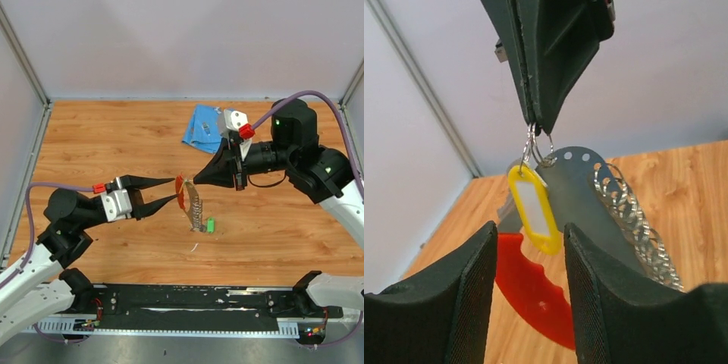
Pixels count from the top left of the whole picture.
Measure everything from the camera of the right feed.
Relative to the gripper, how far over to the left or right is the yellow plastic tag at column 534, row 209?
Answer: Right by 0.003 metres.
